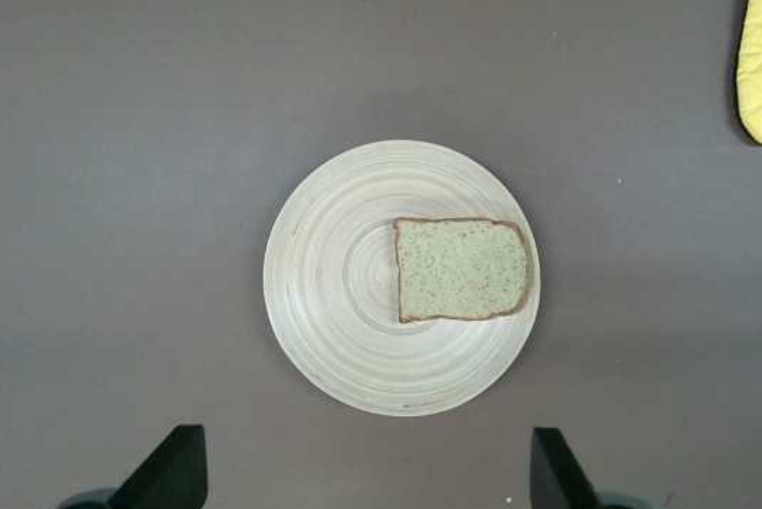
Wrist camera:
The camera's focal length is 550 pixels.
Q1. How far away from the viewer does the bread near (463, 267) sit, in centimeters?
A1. 59.1 cm

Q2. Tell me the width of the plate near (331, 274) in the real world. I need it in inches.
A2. 11.8 in

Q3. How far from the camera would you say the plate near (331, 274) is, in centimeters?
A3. 62.3 cm

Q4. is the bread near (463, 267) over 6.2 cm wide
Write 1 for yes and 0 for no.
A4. 1

